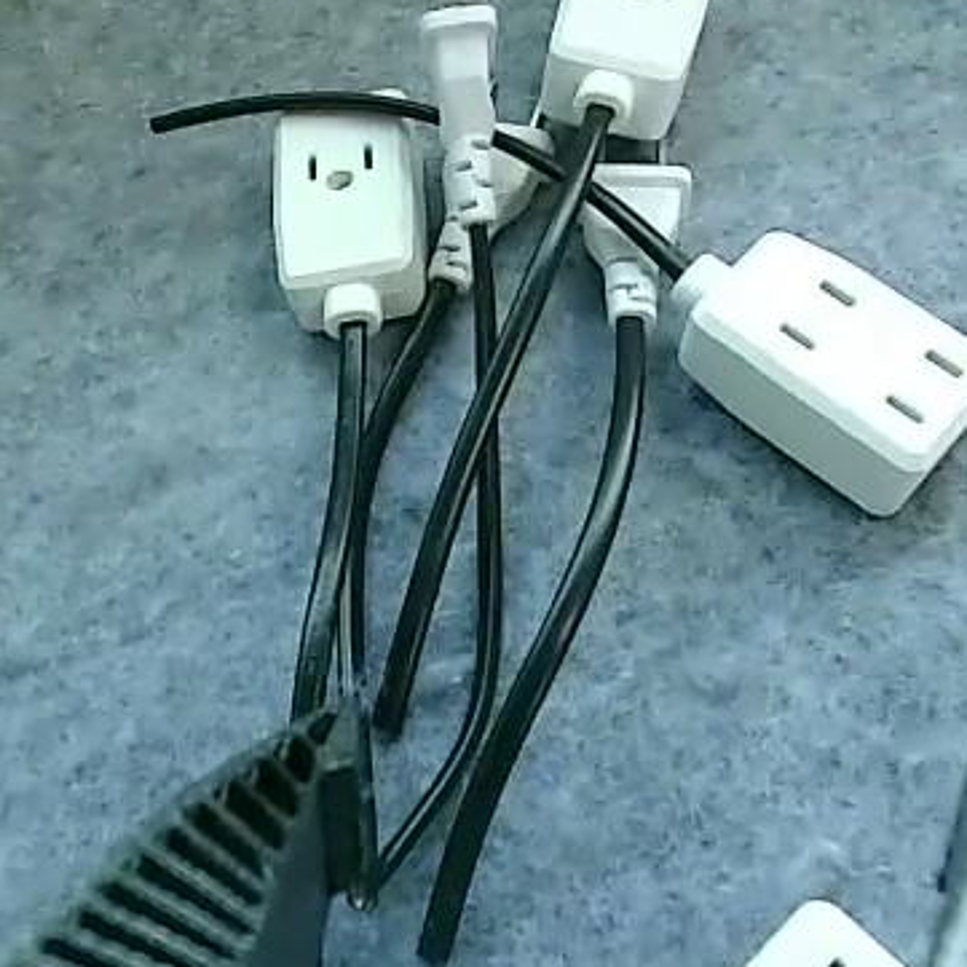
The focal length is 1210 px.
Q1. If the image is covered over from the bottom upward, is the small single outlet located at (349, 191) hidden before the triple outlet located at (842, 362)?
A1. no

Q2. Scanning the image left to right, which of the small single outlet located at (349, 191) or the triple outlet located at (842, 362) would the arm reach last?
A2. the triple outlet

Q3. If the small single outlet located at (349, 191) were packed so it is in the same image column as the triple outlet located at (842, 362), would that mean pushing it right?
A3. yes

